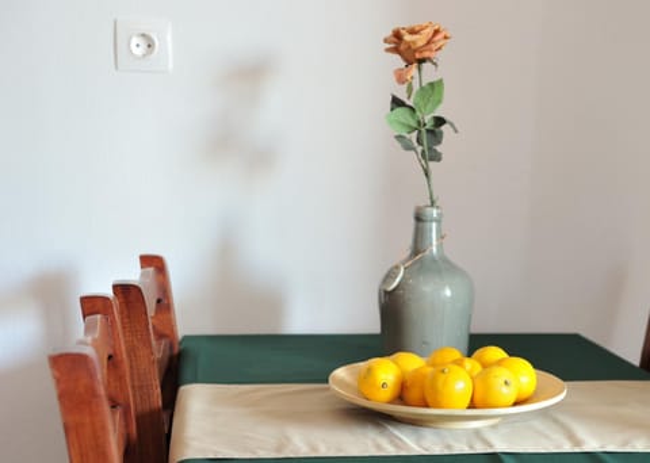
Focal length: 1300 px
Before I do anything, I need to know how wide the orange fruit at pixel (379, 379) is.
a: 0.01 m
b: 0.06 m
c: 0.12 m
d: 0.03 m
b
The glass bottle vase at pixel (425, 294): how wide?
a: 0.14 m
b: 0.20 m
a
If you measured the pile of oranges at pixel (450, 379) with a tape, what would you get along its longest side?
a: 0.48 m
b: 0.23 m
b
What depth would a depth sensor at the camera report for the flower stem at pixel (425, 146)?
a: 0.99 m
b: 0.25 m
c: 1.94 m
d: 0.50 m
c
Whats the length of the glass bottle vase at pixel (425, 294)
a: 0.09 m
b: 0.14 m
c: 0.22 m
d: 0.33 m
c
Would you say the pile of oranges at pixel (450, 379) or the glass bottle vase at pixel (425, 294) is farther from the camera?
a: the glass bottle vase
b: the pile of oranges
a
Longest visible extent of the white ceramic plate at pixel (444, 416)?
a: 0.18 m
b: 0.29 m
b
